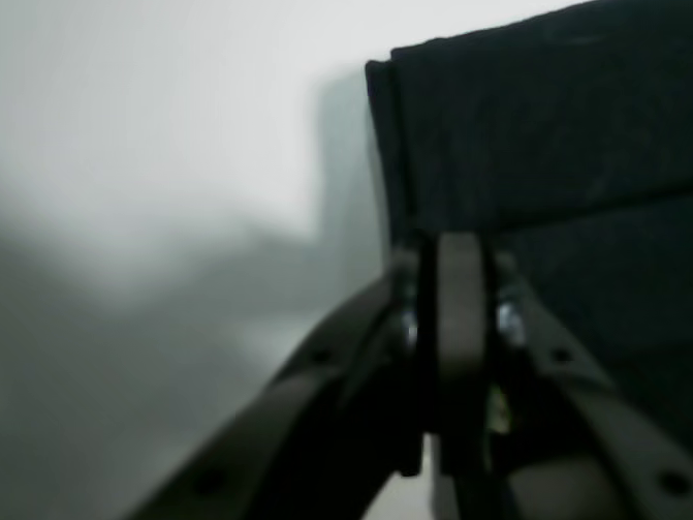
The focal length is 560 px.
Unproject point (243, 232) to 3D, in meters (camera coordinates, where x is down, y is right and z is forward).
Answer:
(-0.011, -0.040, 0.238)

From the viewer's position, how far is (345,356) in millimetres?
85

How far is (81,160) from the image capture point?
26.1 cm

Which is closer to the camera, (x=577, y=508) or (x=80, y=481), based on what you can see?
(x=577, y=508)

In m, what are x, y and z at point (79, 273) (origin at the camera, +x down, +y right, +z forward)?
(0.006, -0.113, 0.266)

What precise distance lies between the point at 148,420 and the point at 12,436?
0.211 feet

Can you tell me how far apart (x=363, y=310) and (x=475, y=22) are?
13.9 cm

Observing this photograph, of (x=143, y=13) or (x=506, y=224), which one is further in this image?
(x=143, y=13)

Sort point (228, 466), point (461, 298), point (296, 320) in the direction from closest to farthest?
point (228, 466), point (461, 298), point (296, 320)

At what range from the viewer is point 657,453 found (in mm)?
60

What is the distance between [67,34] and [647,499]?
0.275 meters

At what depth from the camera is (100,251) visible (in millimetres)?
263

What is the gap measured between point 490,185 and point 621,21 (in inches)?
2.73

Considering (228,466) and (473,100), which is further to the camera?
(473,100)

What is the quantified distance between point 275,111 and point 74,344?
137 millimetres

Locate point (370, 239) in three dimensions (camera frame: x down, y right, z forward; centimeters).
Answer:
(-0.8, 1.0, 21.5)

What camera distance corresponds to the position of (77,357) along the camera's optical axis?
26.9cm

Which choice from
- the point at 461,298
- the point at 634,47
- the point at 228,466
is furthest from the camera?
the point at 634,47

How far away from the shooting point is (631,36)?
0.169m

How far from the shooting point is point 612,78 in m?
0.169

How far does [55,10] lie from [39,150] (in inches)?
2.27

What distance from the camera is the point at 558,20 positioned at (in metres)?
0.181

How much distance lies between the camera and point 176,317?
0.255 metres
